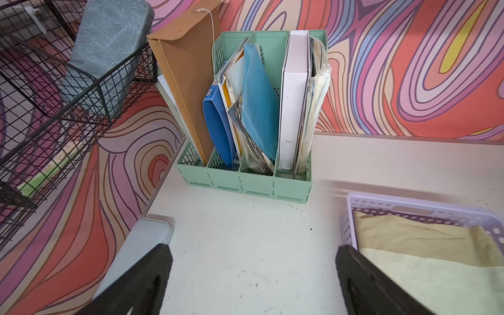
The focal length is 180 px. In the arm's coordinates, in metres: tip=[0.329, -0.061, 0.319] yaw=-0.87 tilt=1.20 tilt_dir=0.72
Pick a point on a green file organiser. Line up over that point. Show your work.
Green file organiser: at (245, 188)
Spot straight below the gripper: (262, 304)
Gap right in the image ≈ -0.033 m
Gap up in the image ≈ 0.211 m
Image right, in the arm's axes = (cos(yaw), sin(yaw)) = (cos(-0.87), sin(-0.87)) = (0.645, -0.764)
Image up, in the arm's axes = (-sin(yaw), cos(yaw)) = (0.764, 0.645)
Move = gap right · image right + gap up · image up = -0.033 · (0.645, -0.764) + 0.211 · (0.764, 0.645) = (0.140, 0.161) m
Goal = tip + move = (0.329, -0.061) + (0.140, 0.161) = (0.469, 0.100) m
Distance to move = √(0.140² + 0.161²) = 0.213 m
Lined up before the move (within 0.02 m)? 0.213 ≥ 0.02, so no
